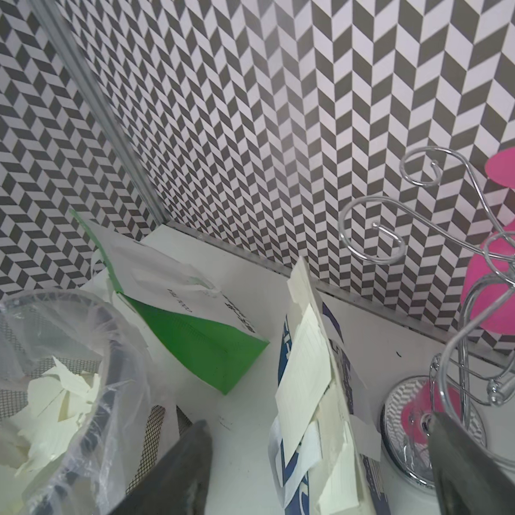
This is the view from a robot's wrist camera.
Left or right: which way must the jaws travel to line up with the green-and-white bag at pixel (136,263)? left
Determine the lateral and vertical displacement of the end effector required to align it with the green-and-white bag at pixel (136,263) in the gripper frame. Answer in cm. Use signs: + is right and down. -20.5, 7.0
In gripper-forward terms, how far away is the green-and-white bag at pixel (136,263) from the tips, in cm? 25.9
